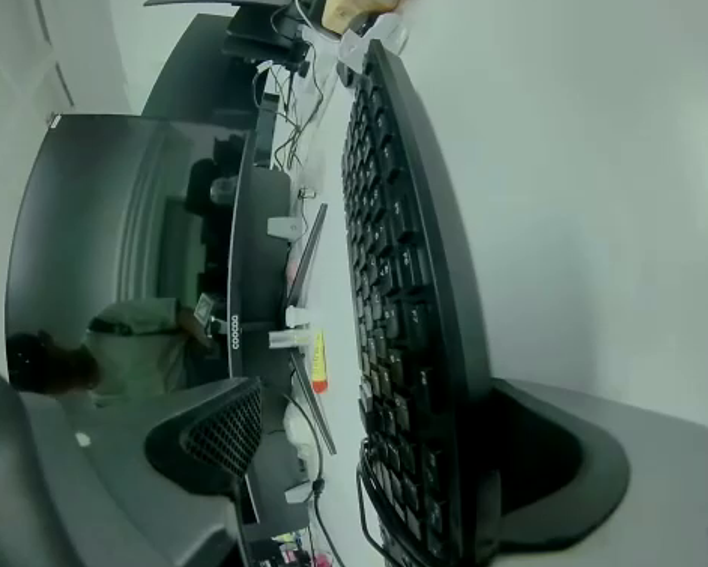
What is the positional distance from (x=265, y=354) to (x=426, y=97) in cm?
40.2

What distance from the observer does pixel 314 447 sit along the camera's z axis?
1.130ft

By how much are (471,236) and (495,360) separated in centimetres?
6.5

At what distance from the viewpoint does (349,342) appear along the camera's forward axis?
23.9 cm

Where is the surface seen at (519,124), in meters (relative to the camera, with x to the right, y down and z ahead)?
(0.078, -0.075, 0.077)

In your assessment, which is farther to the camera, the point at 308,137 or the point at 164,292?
the point at 308,137

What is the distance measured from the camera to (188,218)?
264mm

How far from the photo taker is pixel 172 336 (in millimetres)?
245

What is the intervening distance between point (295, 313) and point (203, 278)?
14.0 centimetres

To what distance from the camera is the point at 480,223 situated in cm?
10.4

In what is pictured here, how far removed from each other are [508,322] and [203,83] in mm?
963

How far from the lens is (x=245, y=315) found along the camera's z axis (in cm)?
35.0

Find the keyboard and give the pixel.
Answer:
(406, 328)

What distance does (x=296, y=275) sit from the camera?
34.3cm

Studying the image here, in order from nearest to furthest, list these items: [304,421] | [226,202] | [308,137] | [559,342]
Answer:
[559,342] < [226,202] < [304,421] < [308,137]

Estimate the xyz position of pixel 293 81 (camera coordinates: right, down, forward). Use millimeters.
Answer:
(-228, -713, 626)

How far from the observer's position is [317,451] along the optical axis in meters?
0.322

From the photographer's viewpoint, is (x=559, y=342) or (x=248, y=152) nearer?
(x=559, y=342)
